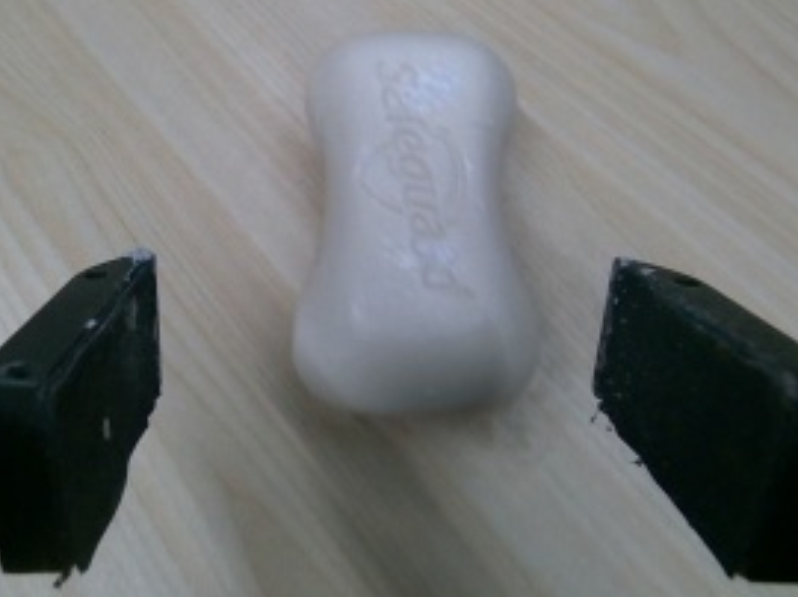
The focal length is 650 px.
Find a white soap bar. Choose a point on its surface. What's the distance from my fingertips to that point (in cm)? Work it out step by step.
Where the fingertips would meet: at (366, 282), depth: about 11.2 cm
White soap bar: at (415, 317), depth: about 12.7 cm
Ahead = object depth - fingertip depth = 12.7 - 11.2 = 1.5 cm
Right of the fingertips: about 1.1 cm
Down from the fingertips: about 0.8 cm
Total distance = sqrt(ahead^2 + right^2 + down^2) = sqrt(1.5^2 + 1.1^2 + 0.8^2) = 2.0 cm
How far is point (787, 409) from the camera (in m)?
0.06
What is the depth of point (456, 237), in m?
0.13
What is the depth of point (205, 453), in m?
0.15
